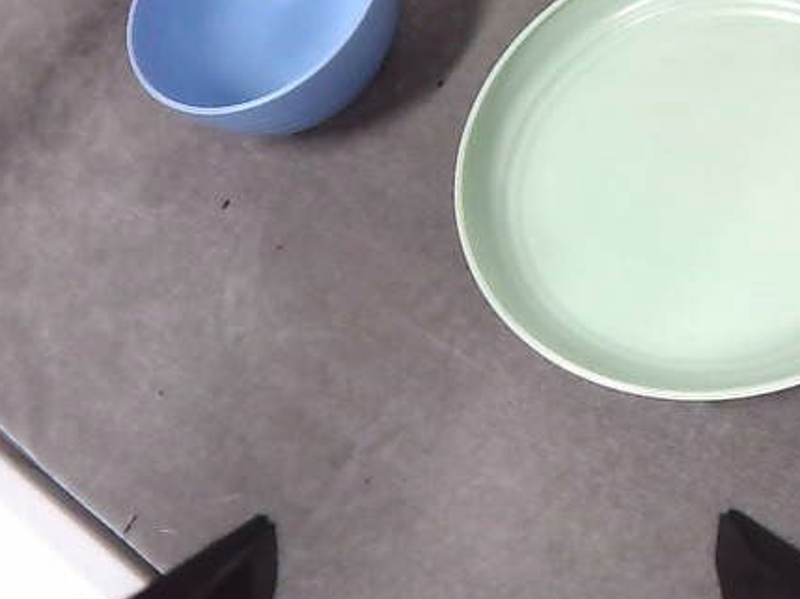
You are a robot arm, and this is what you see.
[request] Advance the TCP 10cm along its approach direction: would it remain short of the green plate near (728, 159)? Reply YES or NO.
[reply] YES
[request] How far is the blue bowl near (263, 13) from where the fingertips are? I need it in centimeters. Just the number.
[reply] 40.0
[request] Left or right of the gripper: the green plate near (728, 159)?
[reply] right
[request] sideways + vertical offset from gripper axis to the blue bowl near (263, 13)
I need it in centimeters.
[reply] left by 12.3, up by 7.1
